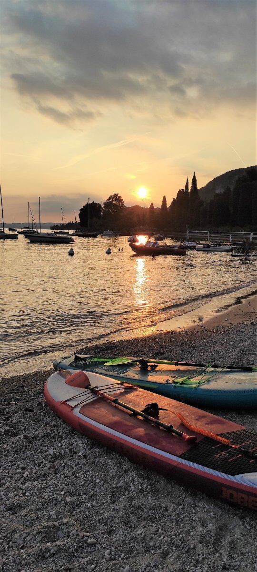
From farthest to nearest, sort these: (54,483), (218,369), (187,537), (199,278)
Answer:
(199,278), (218,369), (54,483), (187,537)

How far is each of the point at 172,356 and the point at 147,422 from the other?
4334 millimetres

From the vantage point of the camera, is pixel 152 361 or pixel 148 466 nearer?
pixel 148 466

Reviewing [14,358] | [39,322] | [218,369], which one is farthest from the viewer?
[39,322]

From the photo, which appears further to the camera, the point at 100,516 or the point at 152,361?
the point at 152,361

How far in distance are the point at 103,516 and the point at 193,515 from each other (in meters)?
0.95

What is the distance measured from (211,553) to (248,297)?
16.6 m

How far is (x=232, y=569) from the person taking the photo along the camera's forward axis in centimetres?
301

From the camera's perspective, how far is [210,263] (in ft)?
134

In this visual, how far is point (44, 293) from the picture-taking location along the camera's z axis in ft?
66.2

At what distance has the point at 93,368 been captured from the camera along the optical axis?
7031mm

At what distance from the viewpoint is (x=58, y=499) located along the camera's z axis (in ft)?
13.0

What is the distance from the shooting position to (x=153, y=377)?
6.52 m

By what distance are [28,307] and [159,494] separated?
43.2ft

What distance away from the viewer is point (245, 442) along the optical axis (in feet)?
14.2

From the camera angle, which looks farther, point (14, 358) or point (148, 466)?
point (14, 358)

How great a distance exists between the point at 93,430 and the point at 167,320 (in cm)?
929

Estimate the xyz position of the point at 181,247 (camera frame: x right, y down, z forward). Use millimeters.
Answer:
(8790, -6483, 57750)

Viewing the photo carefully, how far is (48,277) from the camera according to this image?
1105 inches

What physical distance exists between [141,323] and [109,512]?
9729 millimetres

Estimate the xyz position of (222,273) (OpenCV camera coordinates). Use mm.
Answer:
(8306, -1072, 30531)

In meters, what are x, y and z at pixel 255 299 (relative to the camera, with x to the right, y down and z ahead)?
(6.64, 0.71, 18.02)

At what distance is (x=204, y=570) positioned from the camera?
3006mm
